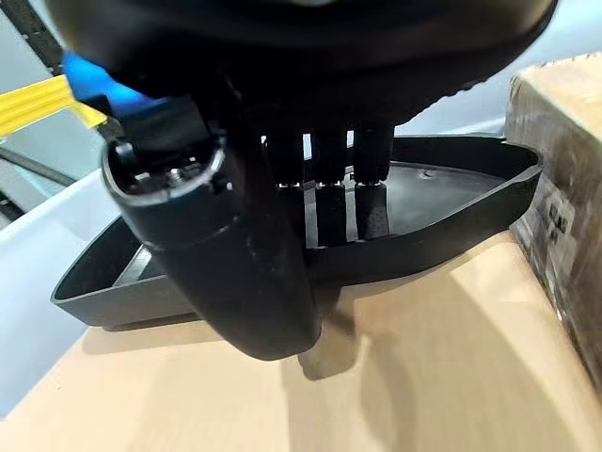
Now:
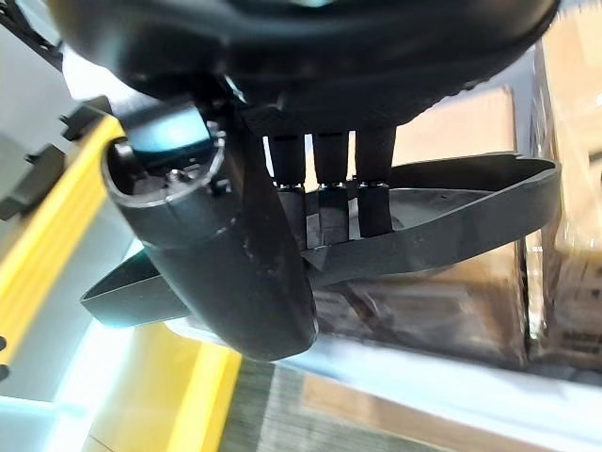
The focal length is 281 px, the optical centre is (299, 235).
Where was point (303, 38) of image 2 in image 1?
on the gripper
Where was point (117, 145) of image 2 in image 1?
on the gripper
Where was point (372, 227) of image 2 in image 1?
moved
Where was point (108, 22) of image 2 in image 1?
on the gripper
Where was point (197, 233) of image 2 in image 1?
on the gripper
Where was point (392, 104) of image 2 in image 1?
on the gripper
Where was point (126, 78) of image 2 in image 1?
on the gripper
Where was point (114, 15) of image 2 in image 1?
on the gripper
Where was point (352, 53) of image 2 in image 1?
on the gripper
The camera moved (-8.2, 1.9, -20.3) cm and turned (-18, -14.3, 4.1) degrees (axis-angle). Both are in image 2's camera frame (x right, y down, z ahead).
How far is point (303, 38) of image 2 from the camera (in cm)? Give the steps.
In image 1: it moves with the camera, so can't triangulate
Depth by eye ≈ 4.3 cm
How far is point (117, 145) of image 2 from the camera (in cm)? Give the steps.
In image 1: it moves with the camera, so can't triangulate
Depth by eye ≈ 5.6 cm
